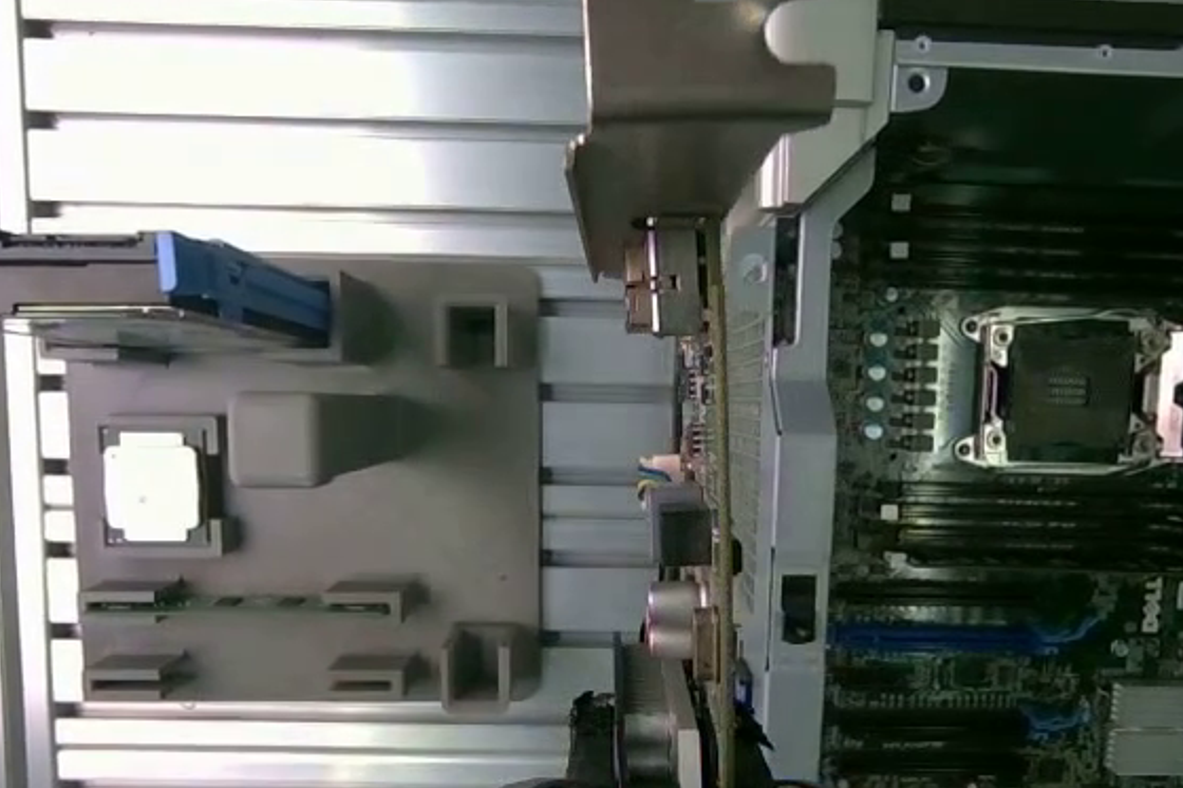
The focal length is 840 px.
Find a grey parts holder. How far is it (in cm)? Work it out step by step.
Position in the image: (381, 550)
Edges: (74, 483), (537, 483)
Span in the image = 537 - 74 = 463 px
True span ≈ 21.6 cm
Distance = focal length × true span / span in the image = 840 × 21.6 / 463 = 39.2 cm
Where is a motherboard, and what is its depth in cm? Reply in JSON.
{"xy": [1065, 364], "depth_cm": 37.6}
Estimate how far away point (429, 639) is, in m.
0.398
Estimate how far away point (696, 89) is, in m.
0.088
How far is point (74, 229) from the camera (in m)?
0.385
